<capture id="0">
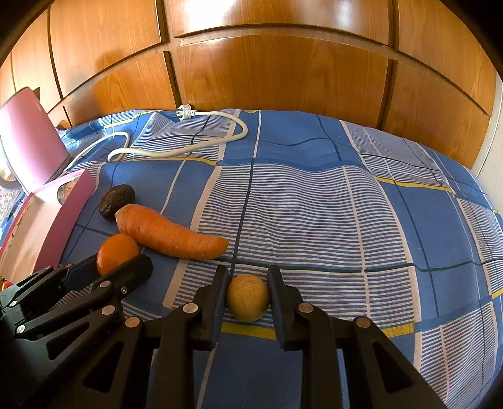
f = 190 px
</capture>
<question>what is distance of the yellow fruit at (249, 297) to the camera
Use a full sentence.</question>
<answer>The camera sees the yellow fruit at (249, 297) at a depth of 9.7 centimeters.</answer>
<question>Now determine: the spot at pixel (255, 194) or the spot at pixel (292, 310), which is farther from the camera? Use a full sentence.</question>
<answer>For the spot at pixel (255, 194) versus the spot at pixel (292, 310), the deeper object is the spot at pixel (255, 194).</answer>
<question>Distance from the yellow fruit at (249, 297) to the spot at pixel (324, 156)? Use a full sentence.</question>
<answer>The Euclidean distance from the spot at pixel (324, 156) to the yellow fruit at (249, 297) measures 16.6 centimeters.</answer>
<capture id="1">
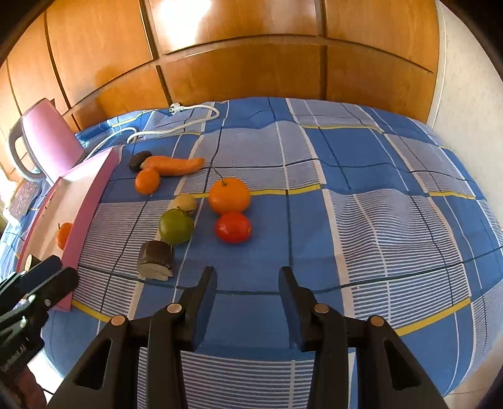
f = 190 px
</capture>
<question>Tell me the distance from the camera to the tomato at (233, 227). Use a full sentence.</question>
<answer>From the viewpoint of this photo, the tomato at (233, 227) is 15.9 centimeters away.</answer>
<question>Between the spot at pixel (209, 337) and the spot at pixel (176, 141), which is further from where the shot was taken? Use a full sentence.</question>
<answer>Comparing how far the spot at pixel (176, 141) and the spot at pixel (209, 337) are from the camera, the farther is the spot at pixel (176, 141).</answer>
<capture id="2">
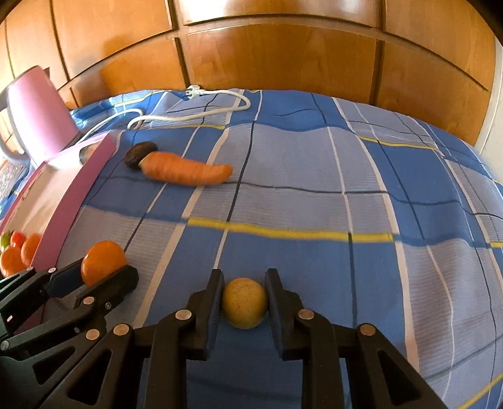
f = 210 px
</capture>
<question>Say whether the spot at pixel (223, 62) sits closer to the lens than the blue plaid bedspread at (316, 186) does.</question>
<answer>no</answer>
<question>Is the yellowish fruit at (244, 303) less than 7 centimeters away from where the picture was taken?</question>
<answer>no</answer>
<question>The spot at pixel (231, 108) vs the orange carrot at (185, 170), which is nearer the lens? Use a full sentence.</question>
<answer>Weighing the spot at pixel (231, 108) against the orange carrot at (185, 170) for camera distance, the nearer is the orange carrot at (185, 170).</answer>
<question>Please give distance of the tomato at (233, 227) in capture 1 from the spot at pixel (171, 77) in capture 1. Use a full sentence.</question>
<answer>The spot at pixel (171, 77) in capture 1 lies at a distance from the tomato at (233, 227) in capture 1 of about 44.7 centimeters.</answer>
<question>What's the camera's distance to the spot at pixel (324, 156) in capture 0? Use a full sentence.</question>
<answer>The spot at pixel (324, 156) in capture 0 appears at a camera distance of 19.0 centimeters.</answer>
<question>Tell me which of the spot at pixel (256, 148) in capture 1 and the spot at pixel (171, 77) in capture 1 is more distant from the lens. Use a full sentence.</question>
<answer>Checking the spot at pixel (256, 148) in capture 1 against the spot at pixel (171, 77) in capture 1, the farther from the camera turns out to be the spot at pixel (171, 77) in capture 1.</answer>
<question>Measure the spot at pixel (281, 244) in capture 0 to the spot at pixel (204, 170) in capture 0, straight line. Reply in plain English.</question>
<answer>Straight-line distance, the spot at pixel (281, 244) in capture 0 to the spot at pixel (204, 170) in capture 0: 11.3 centimeters.</answer>
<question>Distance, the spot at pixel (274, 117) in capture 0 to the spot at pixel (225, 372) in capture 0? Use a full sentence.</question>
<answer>From the spot at pixel (274, 117) in capture 0 to the spot at pixel (225, 372) in capture 0 it is 30.7 centimeters.</answer>
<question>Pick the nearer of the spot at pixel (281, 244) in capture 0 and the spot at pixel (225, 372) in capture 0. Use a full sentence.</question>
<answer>Comparing the spot at pixel (281, 244) in capture 0 and the spot at pixel (225, 372) in capture 0, the smaller distance from the camera belongs to the spot at pixel (225, 372) in capture 0.</answer>
